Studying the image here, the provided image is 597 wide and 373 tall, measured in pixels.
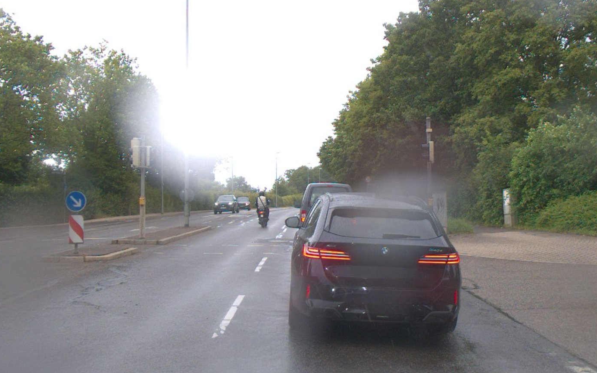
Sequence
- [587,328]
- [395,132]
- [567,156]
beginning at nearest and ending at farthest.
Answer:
1. [587,328]
2. [567,156]
3. [395,132]

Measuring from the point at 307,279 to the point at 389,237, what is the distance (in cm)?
88

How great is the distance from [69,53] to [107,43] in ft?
21.6

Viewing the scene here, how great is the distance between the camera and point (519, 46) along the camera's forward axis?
110 feet

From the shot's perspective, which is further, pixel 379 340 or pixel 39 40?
pixel 39 40

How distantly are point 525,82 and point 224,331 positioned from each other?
29307 mm

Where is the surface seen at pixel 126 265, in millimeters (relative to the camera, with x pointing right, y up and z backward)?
(-3753, -1652, -15297)

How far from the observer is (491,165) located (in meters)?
29.7

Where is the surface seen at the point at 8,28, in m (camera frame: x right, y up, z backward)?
(-20.39, 10.57, -49.56)

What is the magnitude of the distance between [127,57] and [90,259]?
47.2 meters

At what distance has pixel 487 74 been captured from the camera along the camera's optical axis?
35.8 m

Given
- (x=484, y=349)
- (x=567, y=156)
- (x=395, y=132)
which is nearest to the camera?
(x=484, y=349)

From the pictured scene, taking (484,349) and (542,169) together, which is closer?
(484,349)

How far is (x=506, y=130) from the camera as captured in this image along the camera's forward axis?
3140 cm

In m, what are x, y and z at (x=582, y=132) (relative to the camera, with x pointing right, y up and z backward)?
(10.30, 1.89, -24.95)

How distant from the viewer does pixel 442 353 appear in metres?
6.69

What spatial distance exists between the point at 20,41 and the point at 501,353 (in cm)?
4778

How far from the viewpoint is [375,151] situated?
4471cm

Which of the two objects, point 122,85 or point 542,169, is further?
point 122,85

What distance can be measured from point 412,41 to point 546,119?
11020 mm

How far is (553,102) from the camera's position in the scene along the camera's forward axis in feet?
106

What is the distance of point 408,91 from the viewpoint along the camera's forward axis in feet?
133

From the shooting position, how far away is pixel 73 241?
49.6ft
